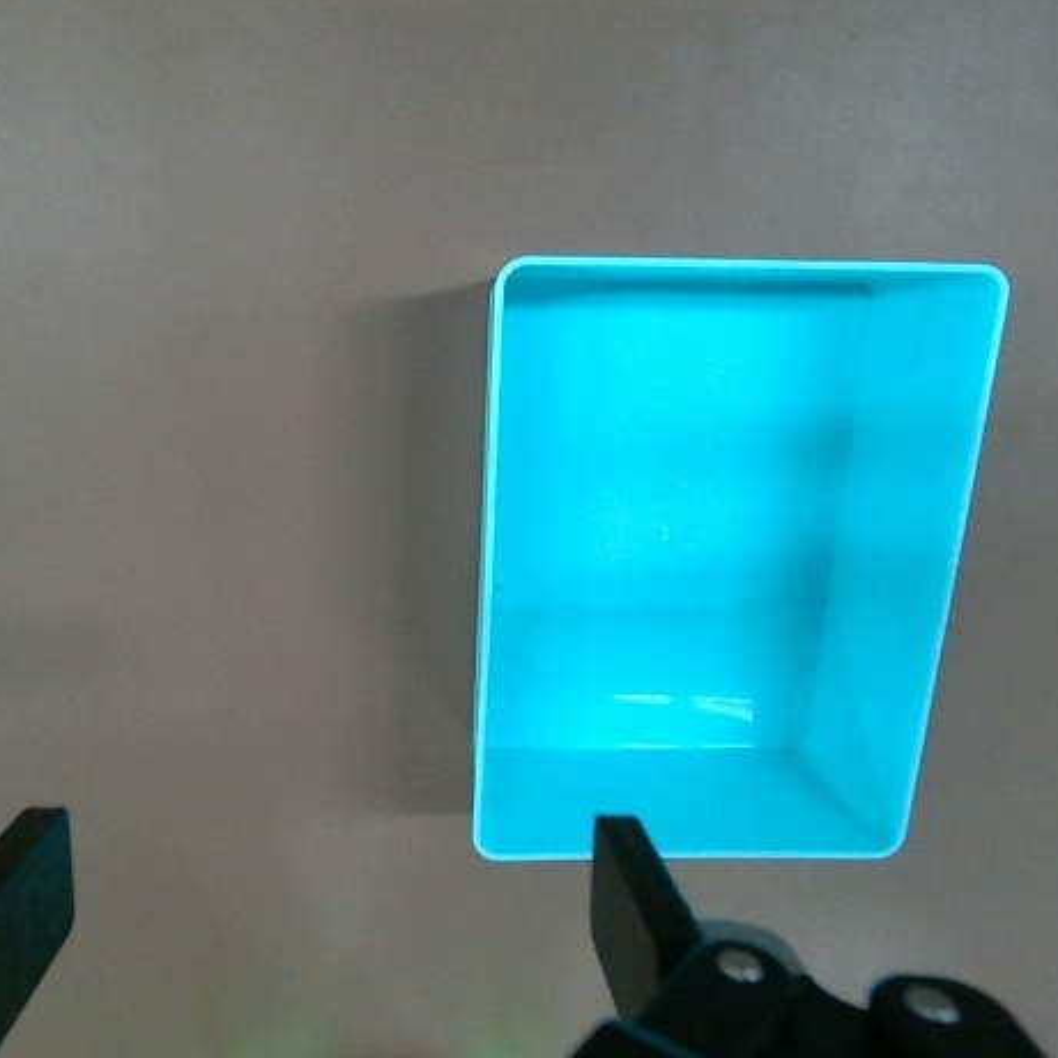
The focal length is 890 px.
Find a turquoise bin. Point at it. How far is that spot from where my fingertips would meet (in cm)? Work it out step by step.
Where the fingertips would meet: at (340, 833), depth ~ 16.4 cm
Turquoise bin: at (732, 447), depth ~ 52.8 cm
Forward = object depth - fingertip depth = 52.8 - 16.4 = 36.4 cm
Right of the fingertips ~ 20.9 cm
Down from the fingertips ~ -9.7 cm
Distance = sqrt(forward**2 + right**2 + down**2) = sqrt(36.4**2 + 20.9**2 + (-9.7)**2) = 43.1 cm
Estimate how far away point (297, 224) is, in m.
0.491
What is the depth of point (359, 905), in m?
0.612
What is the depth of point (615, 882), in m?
0.131
